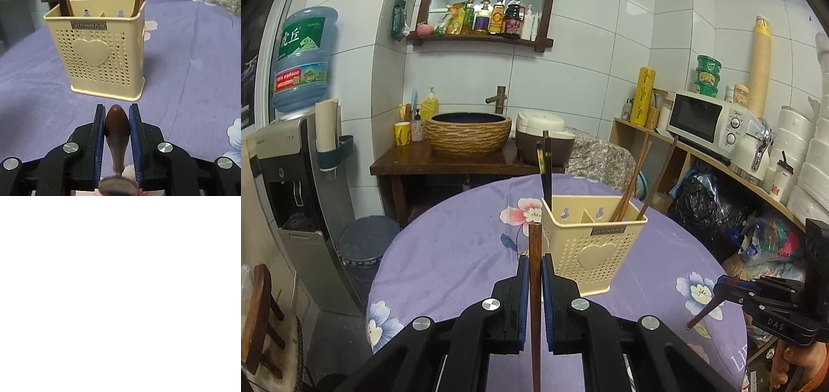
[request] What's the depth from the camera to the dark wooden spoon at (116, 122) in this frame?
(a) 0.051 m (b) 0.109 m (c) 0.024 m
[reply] b
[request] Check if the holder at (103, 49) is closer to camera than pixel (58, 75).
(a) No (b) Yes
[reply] b
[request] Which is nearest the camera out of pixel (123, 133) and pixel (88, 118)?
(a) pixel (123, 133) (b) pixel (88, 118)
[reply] a
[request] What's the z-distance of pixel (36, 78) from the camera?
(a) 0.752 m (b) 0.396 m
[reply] b
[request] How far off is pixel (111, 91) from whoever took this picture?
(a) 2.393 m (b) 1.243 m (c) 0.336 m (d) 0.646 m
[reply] c
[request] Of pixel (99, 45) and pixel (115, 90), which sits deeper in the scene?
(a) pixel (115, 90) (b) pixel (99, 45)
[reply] a
